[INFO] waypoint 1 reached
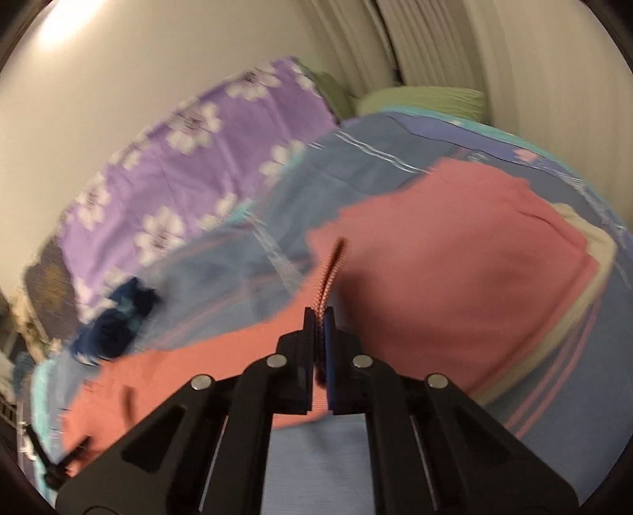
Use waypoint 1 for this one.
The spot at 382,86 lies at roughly 35.1 inches from the camera.
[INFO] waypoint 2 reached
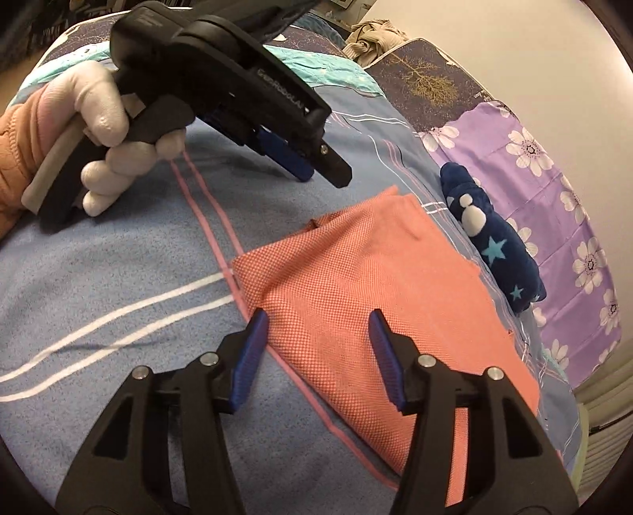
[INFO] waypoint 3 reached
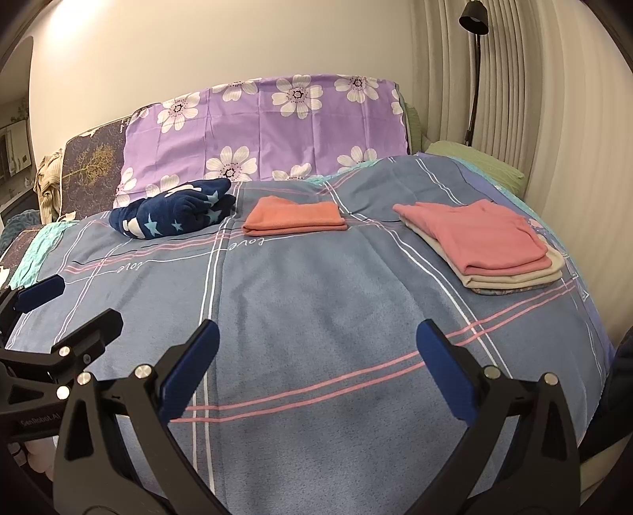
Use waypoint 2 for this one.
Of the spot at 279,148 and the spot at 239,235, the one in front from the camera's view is the spot at 239,235.
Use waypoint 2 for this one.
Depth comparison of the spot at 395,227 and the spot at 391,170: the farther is the spot at 391,170.
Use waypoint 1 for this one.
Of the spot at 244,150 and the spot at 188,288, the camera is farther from the spot at 244,150.
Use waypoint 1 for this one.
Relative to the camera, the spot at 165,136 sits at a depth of 30.5 inches.
